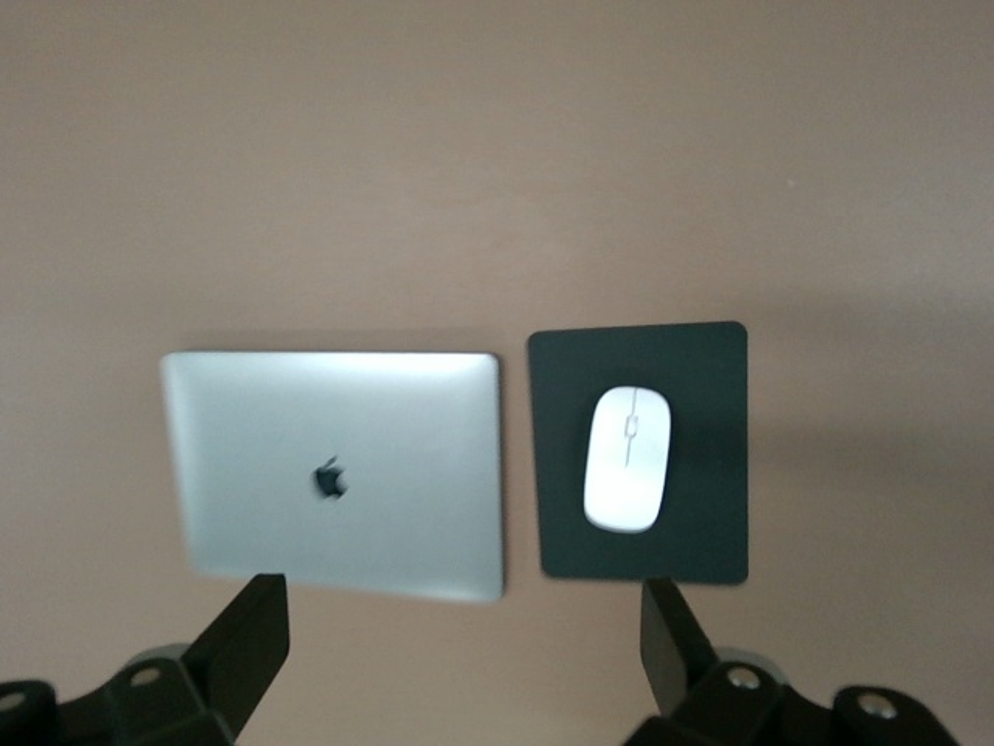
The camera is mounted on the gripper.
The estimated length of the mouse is 11.5 centimetres.
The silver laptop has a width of 21.0 centimetres.
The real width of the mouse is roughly 6.0 centimetres.
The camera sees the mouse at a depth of 45.4 centimetres.
